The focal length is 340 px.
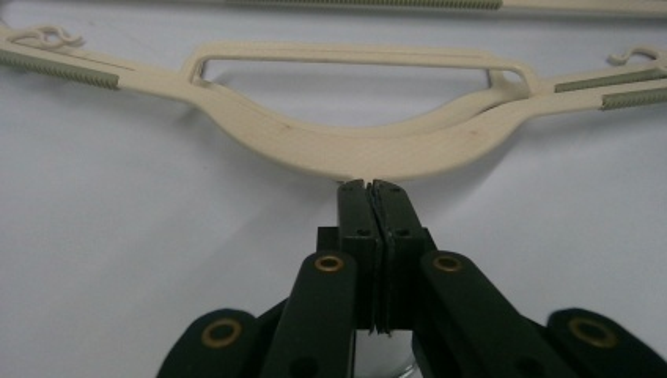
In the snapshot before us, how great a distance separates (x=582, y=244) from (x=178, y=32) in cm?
21.3

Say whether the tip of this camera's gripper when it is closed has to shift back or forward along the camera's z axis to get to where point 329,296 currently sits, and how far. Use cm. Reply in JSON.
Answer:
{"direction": "back", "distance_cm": 5.2}

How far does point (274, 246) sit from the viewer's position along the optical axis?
0.425 ft

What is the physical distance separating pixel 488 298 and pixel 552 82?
152 mm

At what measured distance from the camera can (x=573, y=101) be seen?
14.0cm

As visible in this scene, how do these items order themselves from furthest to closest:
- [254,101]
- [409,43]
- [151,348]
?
[409,43]
[254,101]
[151,348]

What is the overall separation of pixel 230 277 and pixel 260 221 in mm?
24

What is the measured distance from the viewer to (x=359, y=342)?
102 mm

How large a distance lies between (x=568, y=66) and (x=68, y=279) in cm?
24.4

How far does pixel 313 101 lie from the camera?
0.529 feet

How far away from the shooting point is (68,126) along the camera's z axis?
0.151m

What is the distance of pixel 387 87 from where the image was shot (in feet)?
0.546

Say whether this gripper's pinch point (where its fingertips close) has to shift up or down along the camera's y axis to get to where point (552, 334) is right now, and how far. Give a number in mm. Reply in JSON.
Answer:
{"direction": "down", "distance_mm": 18}

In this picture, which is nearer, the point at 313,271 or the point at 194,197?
the point at 313,271

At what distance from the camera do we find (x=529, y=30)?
18.7 cm

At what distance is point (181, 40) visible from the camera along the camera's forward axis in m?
0.177

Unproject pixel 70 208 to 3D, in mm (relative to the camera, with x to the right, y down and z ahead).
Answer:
(-105, 8, 134)

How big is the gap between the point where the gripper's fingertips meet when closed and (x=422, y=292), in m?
0.045

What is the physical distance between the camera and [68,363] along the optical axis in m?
0.110

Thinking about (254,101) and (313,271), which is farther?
(254,101)

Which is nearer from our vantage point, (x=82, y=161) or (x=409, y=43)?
(x=82, y=161)

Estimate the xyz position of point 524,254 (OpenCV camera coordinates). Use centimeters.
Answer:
(7.3, 2.5, 13.0)

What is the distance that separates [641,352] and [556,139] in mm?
123

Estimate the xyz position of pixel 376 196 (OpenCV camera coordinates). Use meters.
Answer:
(0.012, 0.002, 0.096)

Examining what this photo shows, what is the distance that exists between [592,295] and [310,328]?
0.121 meters

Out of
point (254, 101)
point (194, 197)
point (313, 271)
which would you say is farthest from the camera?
point (254, 101)

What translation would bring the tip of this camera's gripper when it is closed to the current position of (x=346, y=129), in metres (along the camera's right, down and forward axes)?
(-0.004, -0.034, 0.039)
